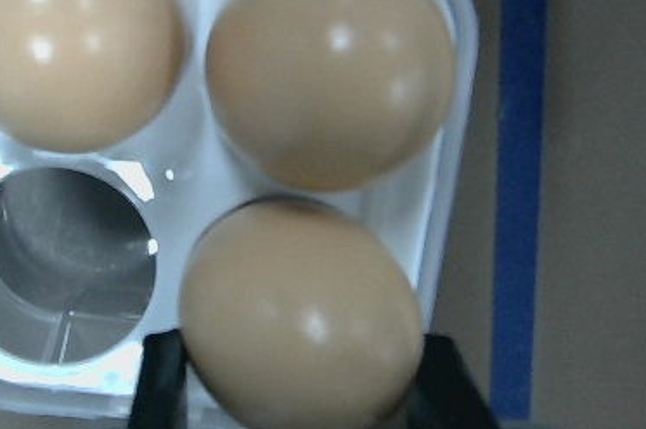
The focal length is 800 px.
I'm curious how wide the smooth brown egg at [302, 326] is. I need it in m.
0.041 m
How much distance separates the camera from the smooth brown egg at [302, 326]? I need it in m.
0.134 m
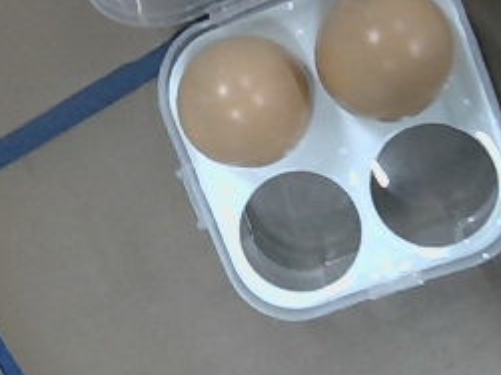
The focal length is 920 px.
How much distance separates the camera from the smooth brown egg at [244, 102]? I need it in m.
0.269 m
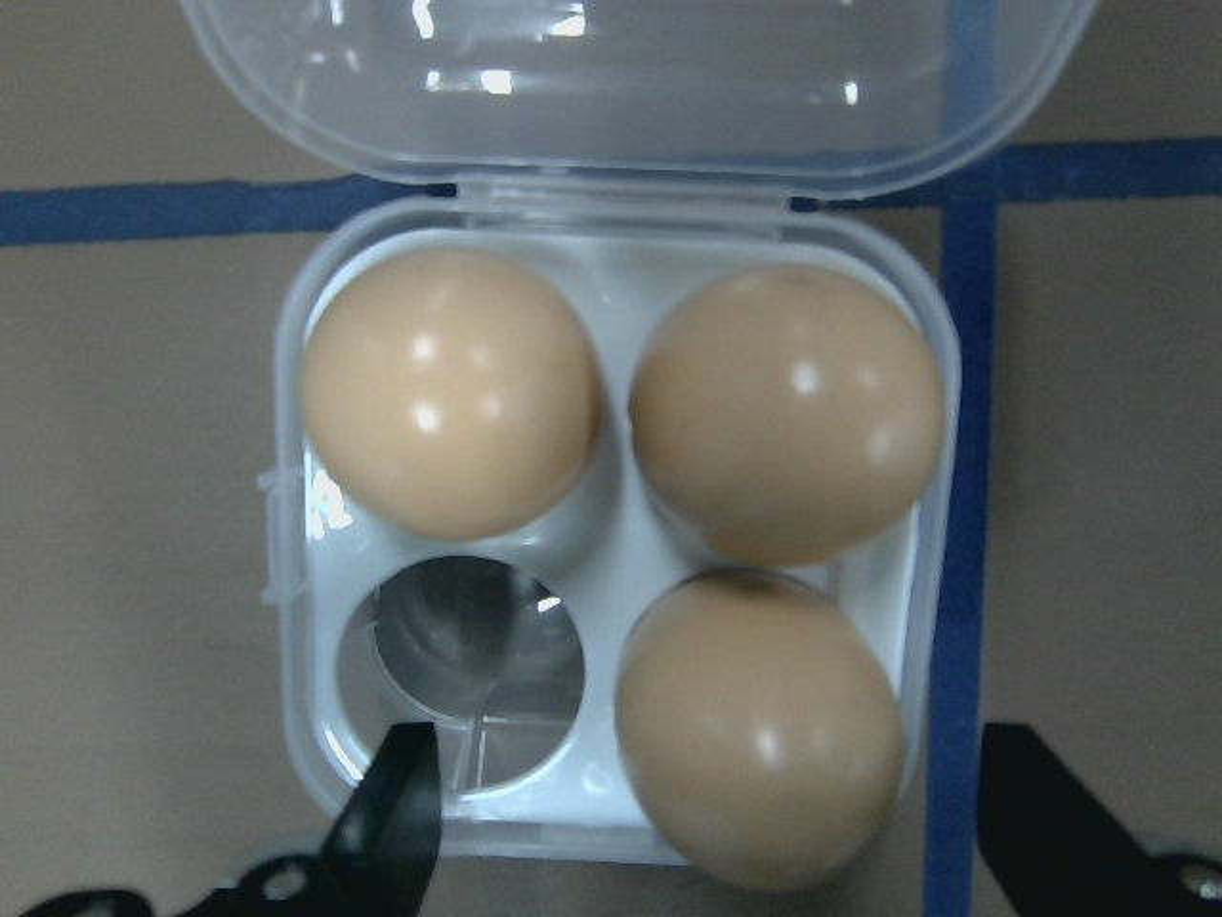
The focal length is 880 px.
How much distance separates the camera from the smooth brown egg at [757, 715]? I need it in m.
0.119 m
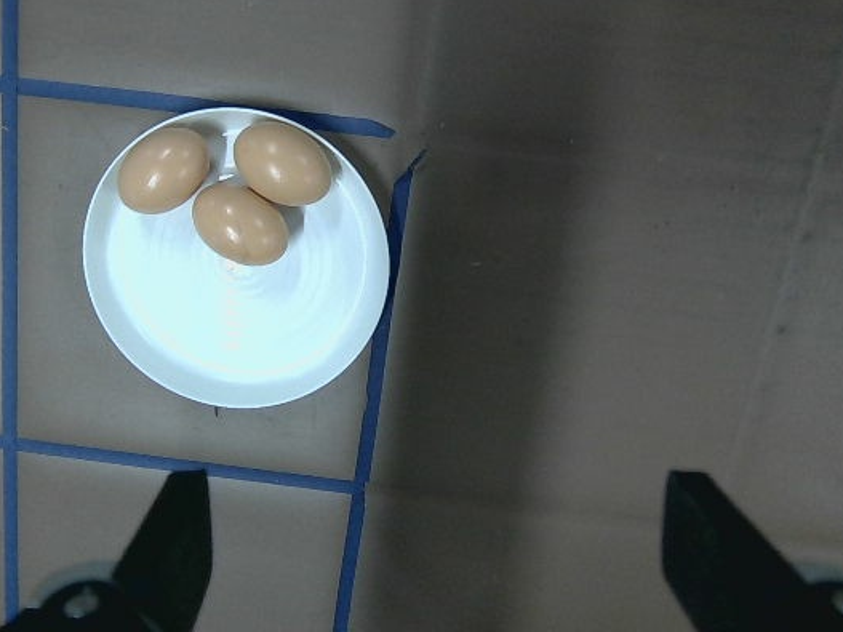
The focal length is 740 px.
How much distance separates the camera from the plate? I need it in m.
0.463 m
